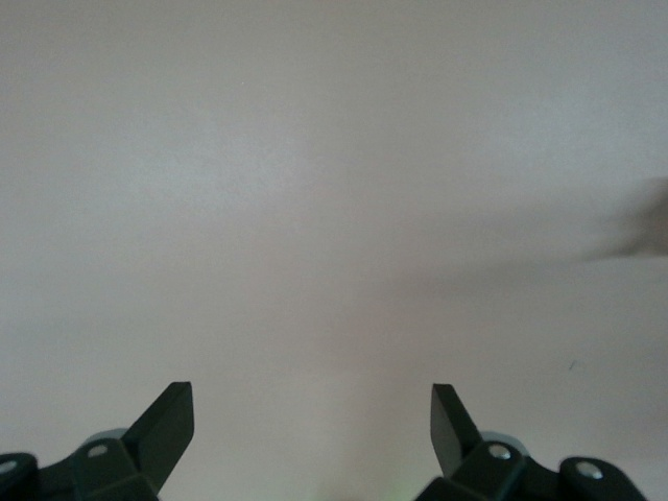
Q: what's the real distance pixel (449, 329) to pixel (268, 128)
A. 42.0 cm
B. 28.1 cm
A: A.
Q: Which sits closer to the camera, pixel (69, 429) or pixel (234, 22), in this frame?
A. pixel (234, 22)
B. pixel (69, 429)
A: A.
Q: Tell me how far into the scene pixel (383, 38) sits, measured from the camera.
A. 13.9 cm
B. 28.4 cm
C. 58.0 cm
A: C.
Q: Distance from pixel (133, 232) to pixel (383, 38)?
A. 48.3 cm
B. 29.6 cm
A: A.
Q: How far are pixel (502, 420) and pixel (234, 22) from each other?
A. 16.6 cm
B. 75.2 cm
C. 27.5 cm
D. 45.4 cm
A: B.
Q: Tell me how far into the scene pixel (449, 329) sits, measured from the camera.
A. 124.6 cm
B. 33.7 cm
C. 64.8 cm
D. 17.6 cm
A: C.
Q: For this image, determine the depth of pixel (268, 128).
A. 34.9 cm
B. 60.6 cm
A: B.
